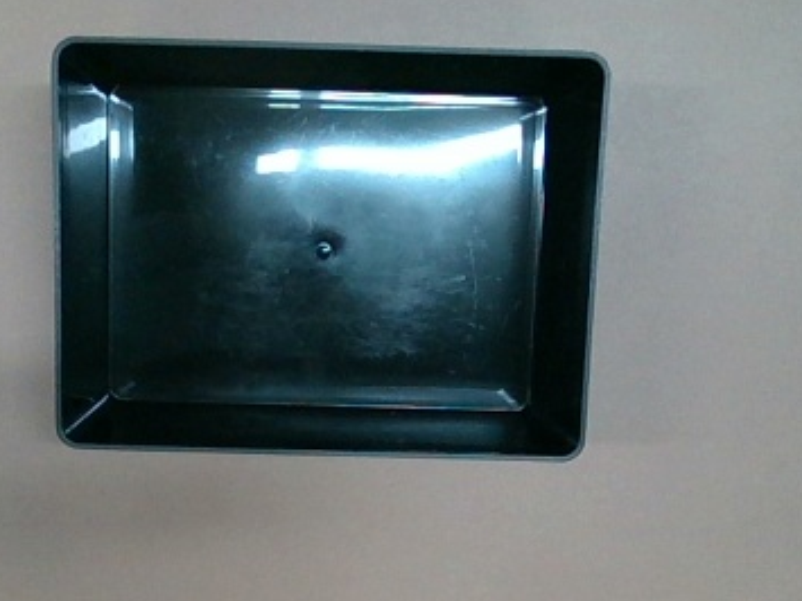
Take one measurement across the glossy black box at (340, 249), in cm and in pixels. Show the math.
True size ≈ 33.5 cm
Endpoints: (60, 241), (593, 257)
Apparent size = √((593 − 60)² + (257 − 241)²) = 533 px
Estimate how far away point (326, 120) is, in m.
0.60
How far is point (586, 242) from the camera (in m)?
0.54
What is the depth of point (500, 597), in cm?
65.2
